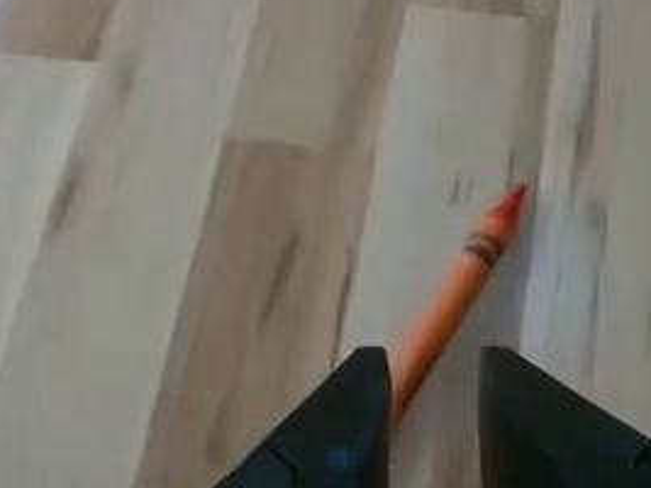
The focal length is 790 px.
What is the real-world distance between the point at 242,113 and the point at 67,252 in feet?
0.203

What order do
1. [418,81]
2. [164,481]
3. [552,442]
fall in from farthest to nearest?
[418,81] → [164,481] → [552,442]

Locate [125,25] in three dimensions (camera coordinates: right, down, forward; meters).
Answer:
(-0.060, -0.066, 0.242)

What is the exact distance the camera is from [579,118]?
8.38 inches

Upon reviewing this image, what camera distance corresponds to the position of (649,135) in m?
0.208

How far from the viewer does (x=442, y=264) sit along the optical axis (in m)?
0.204

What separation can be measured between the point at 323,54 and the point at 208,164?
4.6 cm

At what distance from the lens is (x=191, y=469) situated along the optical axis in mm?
195

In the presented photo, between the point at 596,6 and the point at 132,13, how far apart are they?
0.451 ft

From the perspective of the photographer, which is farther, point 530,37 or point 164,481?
point 530,37

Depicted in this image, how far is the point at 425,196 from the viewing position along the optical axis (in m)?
0.211

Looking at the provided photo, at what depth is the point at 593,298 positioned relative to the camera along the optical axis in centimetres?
19.6

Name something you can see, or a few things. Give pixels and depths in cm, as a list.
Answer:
- orange crayon (462,281): 19.6 cm

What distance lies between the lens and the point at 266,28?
0.772 feet

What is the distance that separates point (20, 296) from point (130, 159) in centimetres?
4.7

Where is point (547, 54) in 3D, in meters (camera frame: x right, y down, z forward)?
(0.063, -0.053, 0.220)

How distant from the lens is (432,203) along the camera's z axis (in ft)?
0.690

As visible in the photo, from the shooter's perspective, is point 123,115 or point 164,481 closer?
point 164,481
